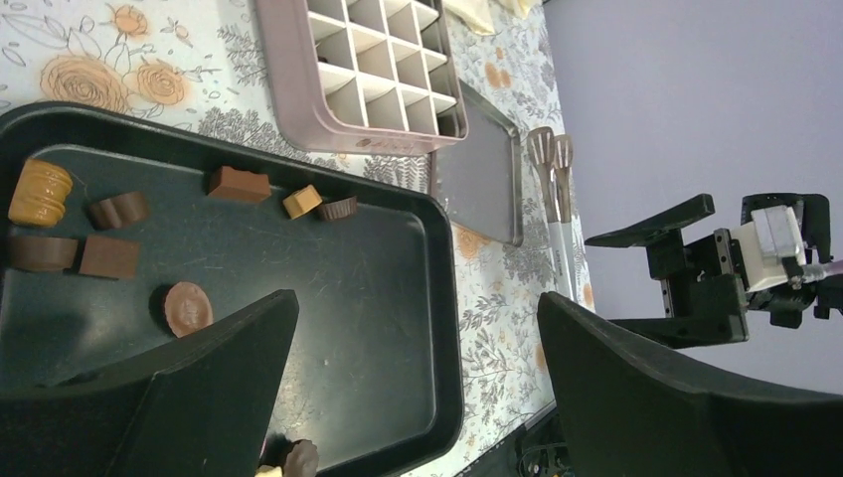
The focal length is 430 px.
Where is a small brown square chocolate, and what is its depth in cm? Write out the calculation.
Position in the image: (112, 253)
Opposite edges: (106, 276), (114, 238)
Span in pixels = √((114 - 106)² + (276 - 238)²) = 39 px
Physical span ≈ 2.0 cm
Distance = focal length × physical span / span in pixels = 430 × 2.0 / 39 = 22.1 cm
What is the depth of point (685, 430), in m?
0.066
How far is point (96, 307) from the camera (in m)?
0.226
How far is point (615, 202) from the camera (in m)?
0.812
